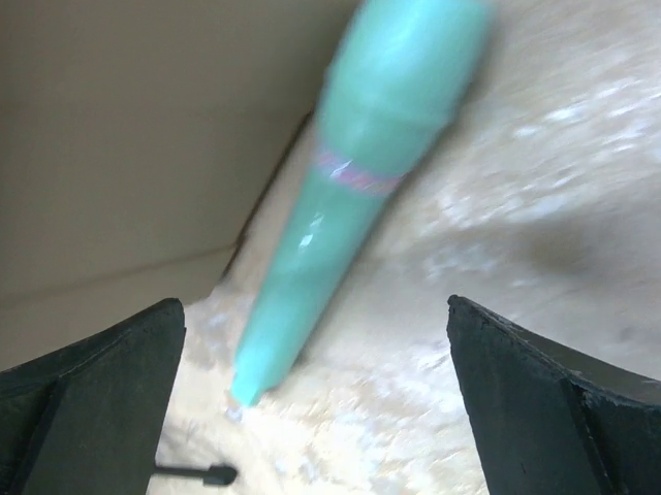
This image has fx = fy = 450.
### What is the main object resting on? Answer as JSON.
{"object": "teal tapered object", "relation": "on", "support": "mottled beige surface"}

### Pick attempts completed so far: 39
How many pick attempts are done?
39 pick attempts have been completed so far.

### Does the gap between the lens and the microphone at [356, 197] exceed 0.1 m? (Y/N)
Y

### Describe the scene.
A teal, microphone-shaped object with a pinkish band lies on a shiny, mottled beige surface. Two dark gripper fingers reach in from the lower left and right. A plain beige-grey panel fills the upper left, and a thin dark rod with a thicker tip shows at the lower left.

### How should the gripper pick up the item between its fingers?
Close the fingers gently across its narrower shaft, keeping it from rolling away.

